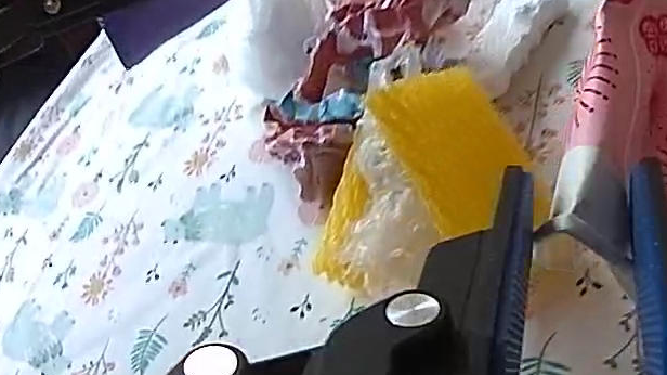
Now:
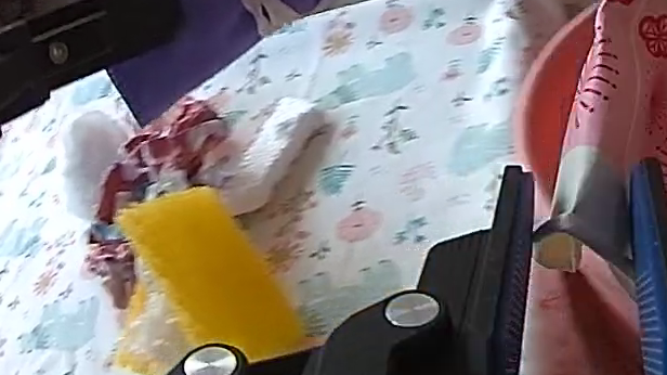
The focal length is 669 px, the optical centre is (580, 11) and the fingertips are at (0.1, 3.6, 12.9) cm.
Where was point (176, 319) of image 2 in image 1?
[422, 226]
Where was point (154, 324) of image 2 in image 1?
[391, 230]
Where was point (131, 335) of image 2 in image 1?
[351, 239]
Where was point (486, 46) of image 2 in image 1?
out of view
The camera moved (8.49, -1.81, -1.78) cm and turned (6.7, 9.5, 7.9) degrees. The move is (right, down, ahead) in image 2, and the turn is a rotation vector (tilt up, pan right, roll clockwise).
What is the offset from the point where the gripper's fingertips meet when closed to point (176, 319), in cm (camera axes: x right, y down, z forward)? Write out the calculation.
Match in image 1: (422, 226)
Lens distortion: too large to triangulate
Estimated depth: about 20.4 cm
Right of the camera: about -15.7 cm
Down from the camera: about 11.9 cm
Offset = (right, down, depth) - fingertips = (-15.7, 11.9, 20.4) - (0.1, 3.6, 12.9) = (-15.8, 8.3, 7.5) cm
Between the fingers? no
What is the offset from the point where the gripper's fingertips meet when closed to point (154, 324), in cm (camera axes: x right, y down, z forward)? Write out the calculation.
Match in image 1: (391, 230)
Lens distortion: too large to triangulate
Estimated depth: about 20.2 cm
Right of the camera: about -16.8 cm
Down from the camera: about 12.3 cm
Offset = (right, down, depth) - fingertips = (-16.8, 12.3, 20.2) - (0.1, 3.6, 12.9) = (-16.9, 8.7, 7.3) cm
Between the fingers? no
